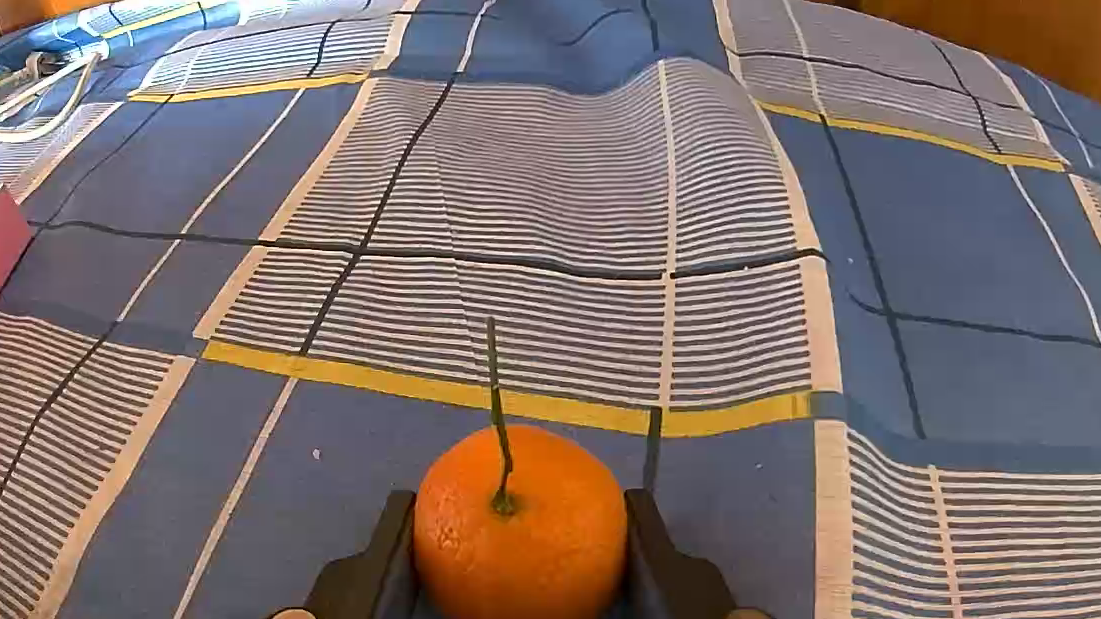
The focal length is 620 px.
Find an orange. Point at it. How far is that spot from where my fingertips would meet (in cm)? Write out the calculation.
Where the fingertips would meet: pixel (523, 513), depth ≈ 12.9 cm
Orange: pixel (533, 573), depth ≈ 9.3 cm
Ahead = object depth − fingertip depth = 9.3 − 12.9 = -3.6 cm
Right of the fingertips ≈ 0.1 cm
Down from the fingertips ≈ 0.0 cm
Total distance = √(ahead² + right² + down²) = √((-3.6)² + 0.1² + 0.0²) = 3.6 cm
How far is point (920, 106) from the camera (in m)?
0.225
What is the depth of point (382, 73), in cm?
25.9
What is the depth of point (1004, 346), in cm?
14.4
